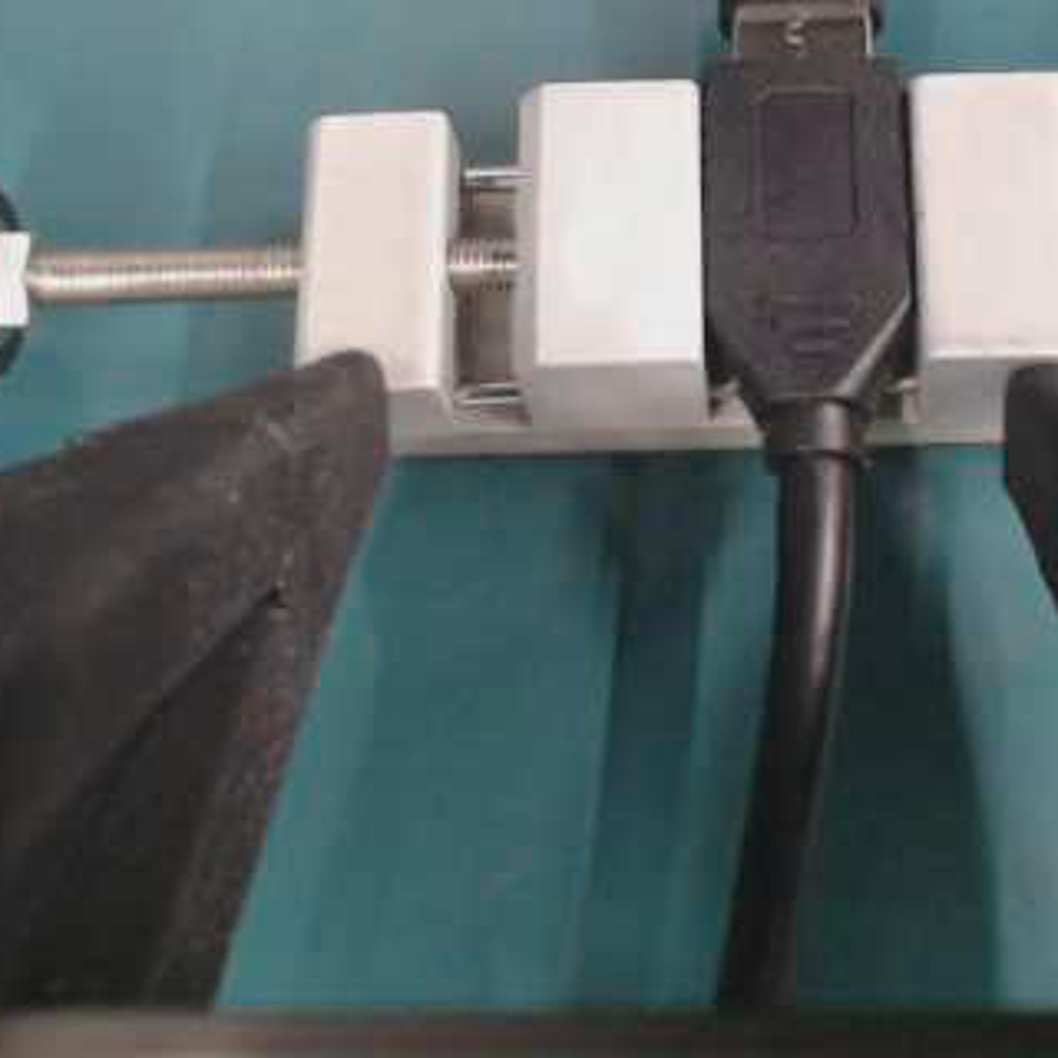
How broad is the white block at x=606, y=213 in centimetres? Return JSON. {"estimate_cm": 1.4}
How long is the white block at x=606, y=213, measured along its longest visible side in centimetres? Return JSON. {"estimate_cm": 2.8}
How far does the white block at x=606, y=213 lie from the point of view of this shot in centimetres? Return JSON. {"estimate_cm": 16.7}
